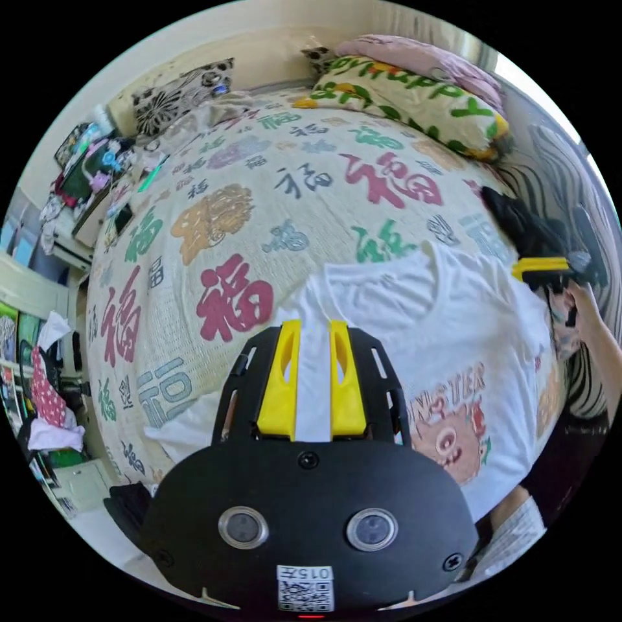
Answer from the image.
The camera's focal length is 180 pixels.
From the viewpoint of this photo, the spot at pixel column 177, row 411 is 22.5 cm away.
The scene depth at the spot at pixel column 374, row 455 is 4.6 cm.
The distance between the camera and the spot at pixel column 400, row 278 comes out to 25.3 cm.
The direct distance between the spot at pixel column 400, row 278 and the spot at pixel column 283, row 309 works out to 17.8 cm.
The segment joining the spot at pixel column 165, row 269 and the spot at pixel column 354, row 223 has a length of 36.5 cm.
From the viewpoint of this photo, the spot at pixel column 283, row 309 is 25.4 cm away.
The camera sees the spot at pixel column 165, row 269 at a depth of 28.0 cm.
